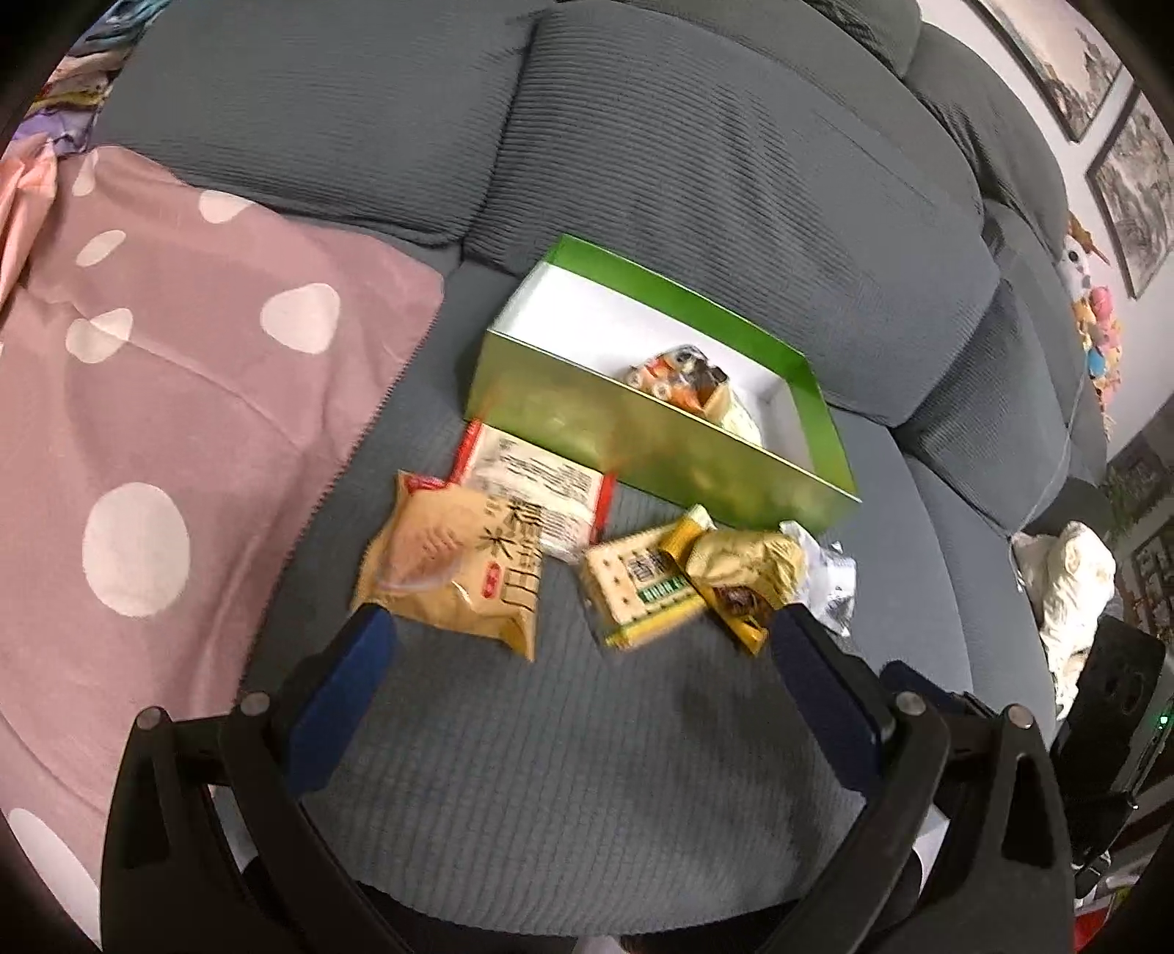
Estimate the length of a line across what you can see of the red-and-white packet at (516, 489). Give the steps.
Physical size ≈ 9.2 cm
Edge pixels: (454, 463), (601, 525)
Apparent size = √((601 − 454)² + (525 − 463)²) = 160 px
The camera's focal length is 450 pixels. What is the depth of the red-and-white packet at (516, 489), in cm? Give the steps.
Depth = focal length × physical size ÷ apparent size = 450 × 9.2 ÷ 160 = 25.9 cm
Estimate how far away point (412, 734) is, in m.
0.162
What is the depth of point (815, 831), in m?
0.186
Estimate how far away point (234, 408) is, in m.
0.201
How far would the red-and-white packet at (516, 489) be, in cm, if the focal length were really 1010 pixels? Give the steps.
Depth = focal length × physical size ÷ apparent size = 1010 × 9.2 ÷ 160 = 58.1 cm
